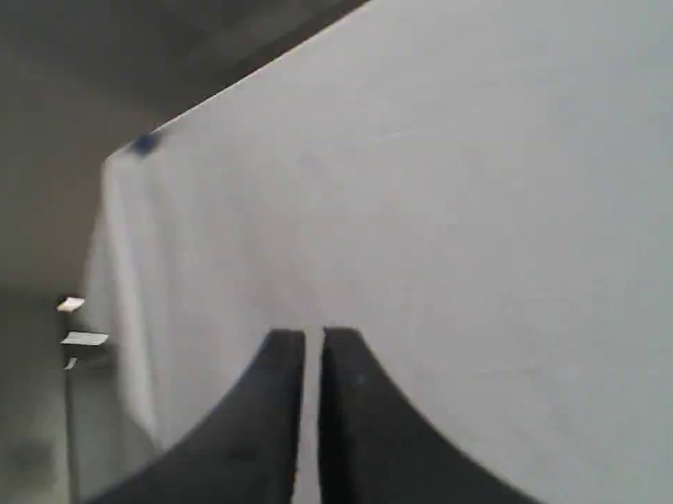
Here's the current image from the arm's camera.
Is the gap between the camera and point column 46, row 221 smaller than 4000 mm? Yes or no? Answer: yes
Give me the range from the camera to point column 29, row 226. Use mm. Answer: Its depth is about 2391 mm.
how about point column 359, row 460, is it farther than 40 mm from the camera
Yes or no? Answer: yes
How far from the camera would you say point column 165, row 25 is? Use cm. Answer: The depth is 184.0 cm.
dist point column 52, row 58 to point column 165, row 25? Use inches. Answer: They're about 13.7 in apart.
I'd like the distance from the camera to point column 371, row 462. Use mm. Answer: Close to 72 mm.
